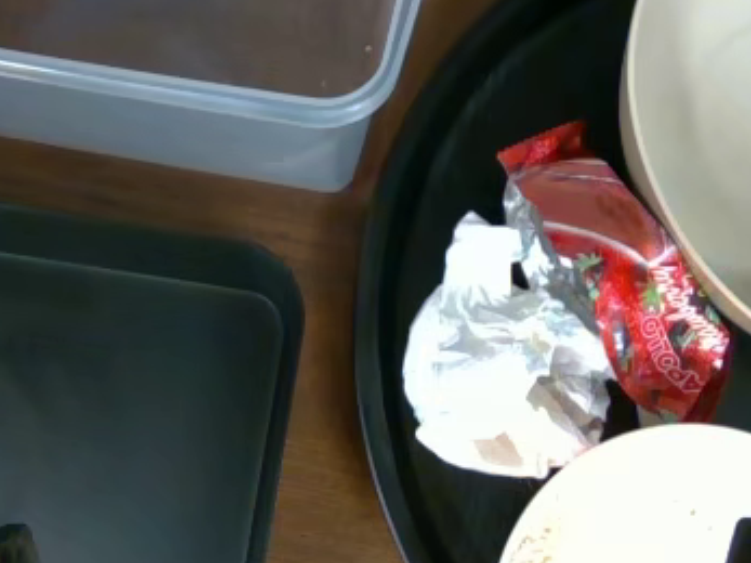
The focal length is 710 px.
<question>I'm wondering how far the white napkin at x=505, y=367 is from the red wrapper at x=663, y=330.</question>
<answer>2.3 in</answer>
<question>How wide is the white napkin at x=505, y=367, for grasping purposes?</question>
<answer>2.7 in</answer>
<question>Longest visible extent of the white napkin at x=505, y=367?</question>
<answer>3.8 in</answer>
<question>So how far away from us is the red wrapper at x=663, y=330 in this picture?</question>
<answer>9.5 in</answer>
